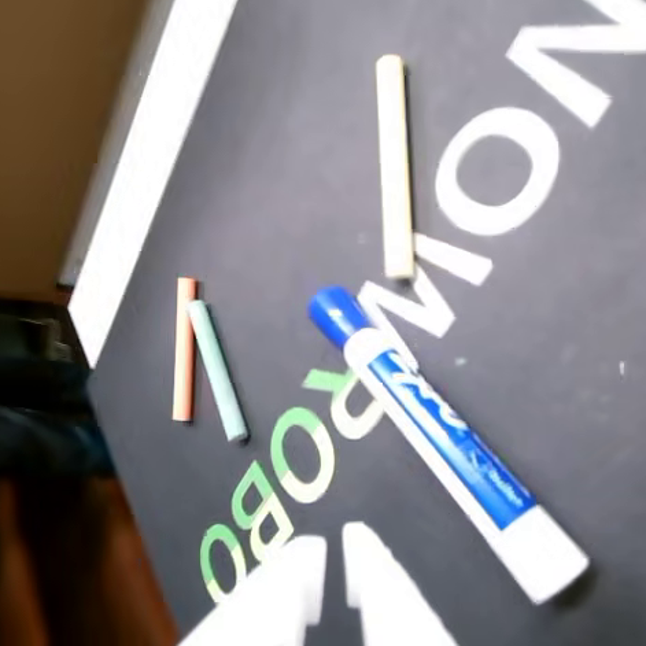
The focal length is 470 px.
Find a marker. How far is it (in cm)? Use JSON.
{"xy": [543, 560], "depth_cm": 12.5}
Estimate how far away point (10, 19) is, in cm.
34.3
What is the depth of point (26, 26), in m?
0.351
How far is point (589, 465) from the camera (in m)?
0.133
